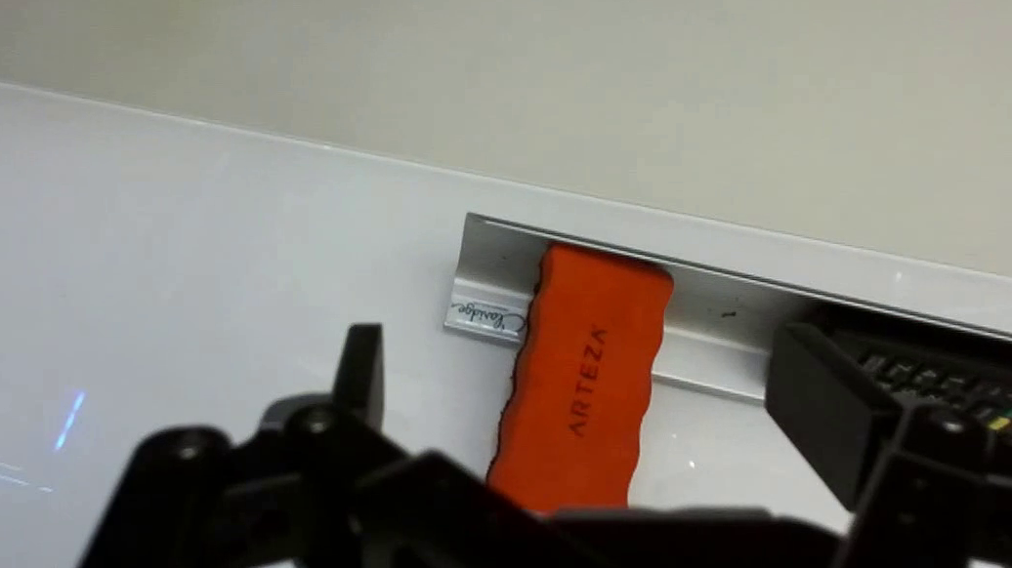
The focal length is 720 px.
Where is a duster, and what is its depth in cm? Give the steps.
Location: (584, 379)
Edge pixels: (513, 369), (649, 401)
Size in the image = sqrt((649 - 513)^2 + (401 - 369)^2) = 140 px
Actual size ≈ 5.7 cm
Depth = focal length * actual size / size in the image = 720 * 5.7 / 140 = 29.3 cm
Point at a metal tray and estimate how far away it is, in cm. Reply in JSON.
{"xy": [707, 361], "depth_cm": 34.8}
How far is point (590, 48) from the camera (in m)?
0.456
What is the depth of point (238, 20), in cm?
45.3
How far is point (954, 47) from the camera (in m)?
0.472
